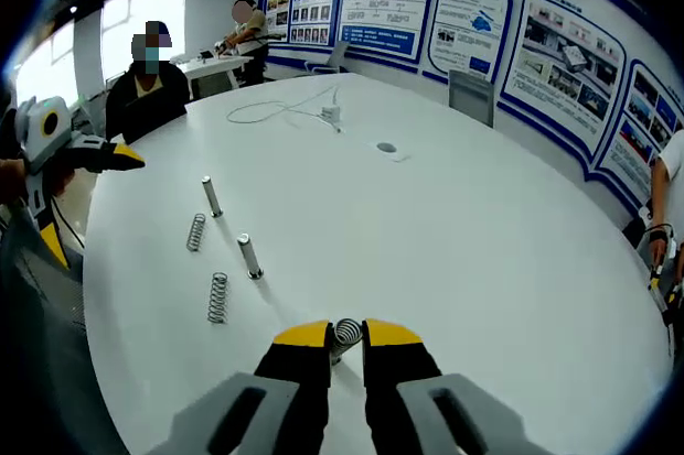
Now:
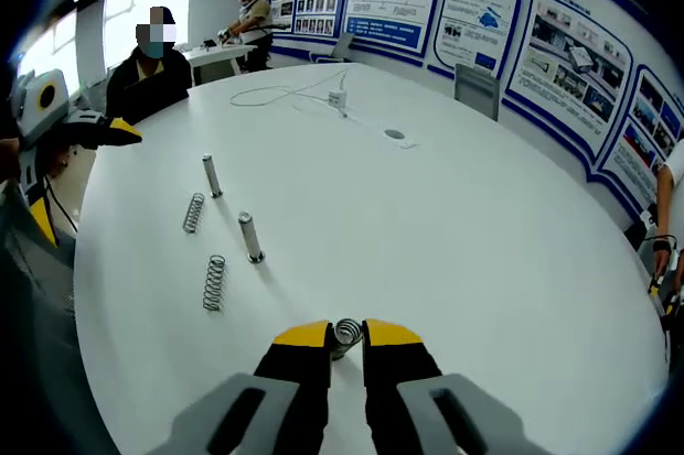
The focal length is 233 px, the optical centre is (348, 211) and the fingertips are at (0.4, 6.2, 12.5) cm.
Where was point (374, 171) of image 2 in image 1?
[367, 186]
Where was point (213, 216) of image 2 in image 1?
[214, 235]
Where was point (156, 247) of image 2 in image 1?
[161, 265]
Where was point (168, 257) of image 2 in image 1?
[173, 274]
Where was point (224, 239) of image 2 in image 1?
[225, 257]
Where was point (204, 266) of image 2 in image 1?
[208, 282]
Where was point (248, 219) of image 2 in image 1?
[247, 241]
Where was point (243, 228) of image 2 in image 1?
[242, 248]
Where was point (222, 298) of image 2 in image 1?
[225, 311]
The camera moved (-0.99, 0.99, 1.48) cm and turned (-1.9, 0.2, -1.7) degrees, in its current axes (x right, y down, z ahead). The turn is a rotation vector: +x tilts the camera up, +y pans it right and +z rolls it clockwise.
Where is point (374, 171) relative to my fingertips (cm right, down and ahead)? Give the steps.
In image 1: (367, 186)
Lens distortion: small
With the camera's turn undone = (367, 186) rotated by (1.9, -0.2, 1.7) degrees = (367, 179)
Shift in y = 179 - 171 = 8 px, too small to triangulate
Estimated depth ~ 33.5 cm
Right of the camera ~ 3.8 cm
Down from the camera ~ -5.9 cm
From the fingertips = (right, down, depth) - fingertips = (3.8, -5.9, 33.5) - (0.4, 6.2, 12.5) = (3.4, -12.1, 21.0) cm
Between the fingers? no
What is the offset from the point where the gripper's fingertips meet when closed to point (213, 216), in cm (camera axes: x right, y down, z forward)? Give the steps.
In image 1: (214, 235)
Lens distortion: too large to triangulate
Estimated depth ~ 23.6 cm
Right of the camera ~ -15.5 cm
Down from the camera ~ 0.5 cm
From the fingertips = (right, down, depth) - fingertips = (-15.5, 0.5, 23.6) - (0.4, 6.2, 12.5) = (-15.9, -5.7, 11.1) cm
Between the fingers? no
